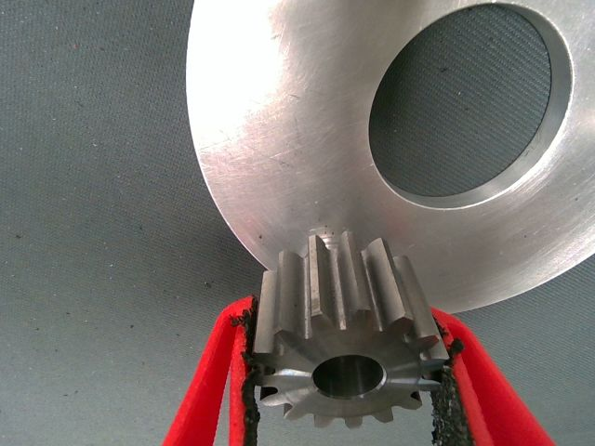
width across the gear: 37 millimetres
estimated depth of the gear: 73 millimetres
